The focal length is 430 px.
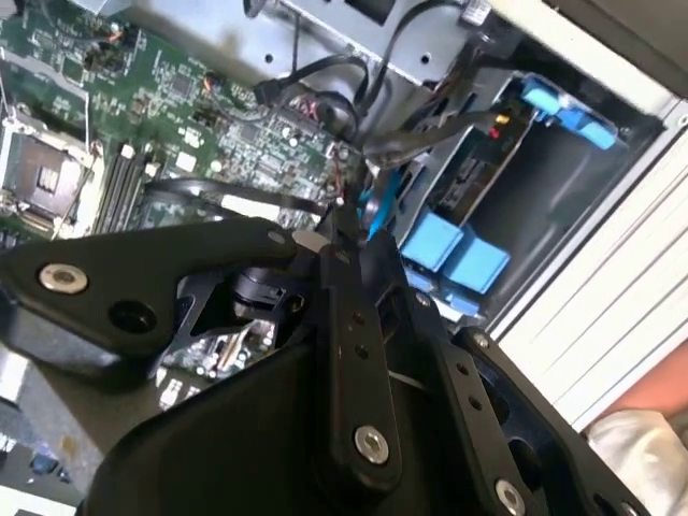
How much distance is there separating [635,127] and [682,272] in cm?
28.9

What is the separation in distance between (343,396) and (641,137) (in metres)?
0.20

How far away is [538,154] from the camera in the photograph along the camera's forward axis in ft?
0.89

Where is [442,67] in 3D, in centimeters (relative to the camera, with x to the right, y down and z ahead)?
(5.5, -10.5, 23.4)

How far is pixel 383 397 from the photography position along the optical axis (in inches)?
2.91

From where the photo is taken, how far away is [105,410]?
62 millimetres

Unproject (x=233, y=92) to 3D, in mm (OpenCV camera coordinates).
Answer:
(-81, -123, 316)

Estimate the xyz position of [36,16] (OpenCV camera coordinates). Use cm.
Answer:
(-21.4, -16.8, 29.5)

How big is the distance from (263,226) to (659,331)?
1.555 ft

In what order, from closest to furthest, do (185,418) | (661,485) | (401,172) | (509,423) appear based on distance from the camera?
1. (185,418)
2. (509,423)
3. (401,172)
4. (661,485)

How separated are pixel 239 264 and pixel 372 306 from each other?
0.104 ft

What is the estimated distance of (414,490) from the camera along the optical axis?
0.219 ft

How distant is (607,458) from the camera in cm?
52.1

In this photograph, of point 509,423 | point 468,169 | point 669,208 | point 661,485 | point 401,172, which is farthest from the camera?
point 661,485

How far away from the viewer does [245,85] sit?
32.3 cm

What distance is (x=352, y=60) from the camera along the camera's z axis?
0.30 metres

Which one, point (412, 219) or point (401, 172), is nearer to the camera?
point (412, 219)

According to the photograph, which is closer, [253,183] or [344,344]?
[344,344]

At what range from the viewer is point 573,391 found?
18.28 inches

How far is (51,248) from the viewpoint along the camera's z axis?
70 mm

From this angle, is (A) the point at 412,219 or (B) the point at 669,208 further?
(B) the point at 669,208

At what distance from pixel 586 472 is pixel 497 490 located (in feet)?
0.10

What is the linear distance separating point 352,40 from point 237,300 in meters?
0.18
